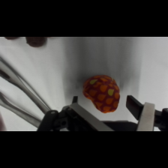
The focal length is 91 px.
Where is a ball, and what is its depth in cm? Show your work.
Position in the image: (102, 94)
Edges: (89, 78), (117, 105)
Span in pixels = √((117 - 89)² + (105 - 78)²) = 39 px
True span ≈ 6.1 cm
Depth = focal length × true span / span in pixels = 91 × 6.1 / 39 = 14.2 cm
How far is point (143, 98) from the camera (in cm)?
19.1
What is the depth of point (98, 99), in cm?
13.7
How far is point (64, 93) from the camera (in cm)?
18.3
